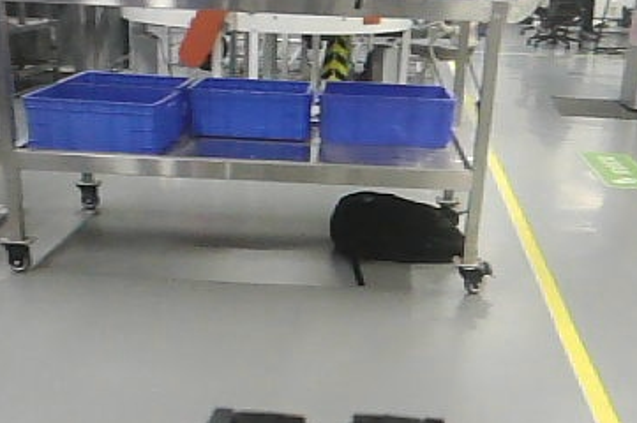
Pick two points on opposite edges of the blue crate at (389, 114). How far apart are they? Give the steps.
True size ≈ 43.7 cm
Opposite edges: (321, 111), (453, 118)
Size in pixels = √((453 − 321)² + (118 − 111)²) = 132 px
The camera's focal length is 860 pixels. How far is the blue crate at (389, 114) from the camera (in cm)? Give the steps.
Depth = focal length × true size ÷ size in pixels = 860 × 43.7 ÷ 132 = 284.7 cm
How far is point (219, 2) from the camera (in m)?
2.401
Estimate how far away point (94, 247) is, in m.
2.964
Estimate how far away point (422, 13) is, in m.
2.395
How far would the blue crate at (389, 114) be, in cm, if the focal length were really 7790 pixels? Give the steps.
Depth = focal length × true size ÷ size in pixels = 7790 × 43.7 ÷ 132 = 2579.0 cm
